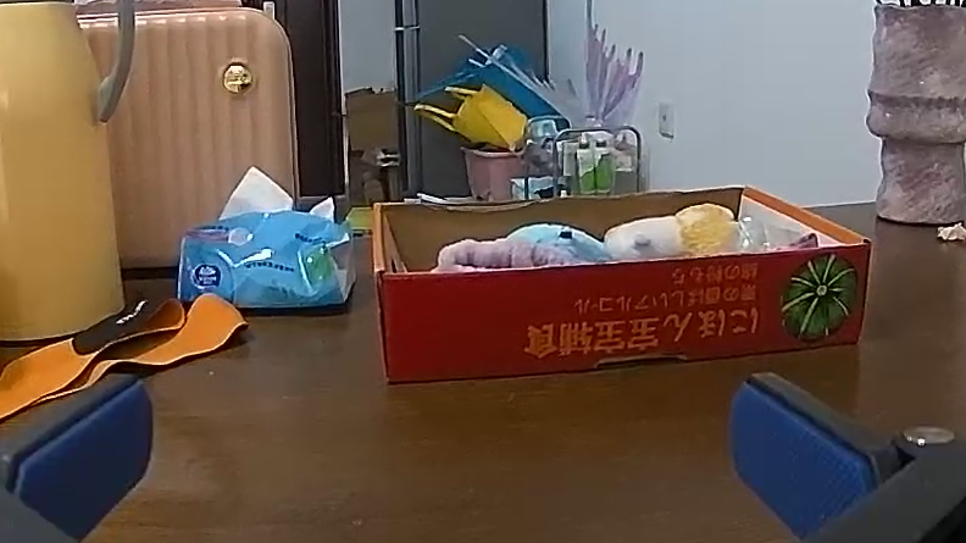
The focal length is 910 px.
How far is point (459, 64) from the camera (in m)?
3.39
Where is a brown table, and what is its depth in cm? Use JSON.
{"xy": [450, 481], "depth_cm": 41.7}
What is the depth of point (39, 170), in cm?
60.1
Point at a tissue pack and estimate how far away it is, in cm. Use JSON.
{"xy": [267, 267], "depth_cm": 67.6}
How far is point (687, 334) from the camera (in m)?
0.55
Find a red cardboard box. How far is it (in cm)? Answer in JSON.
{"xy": [621, 322], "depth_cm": 54.3}
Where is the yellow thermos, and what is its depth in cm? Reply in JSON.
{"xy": [29, 139], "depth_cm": 59.5}
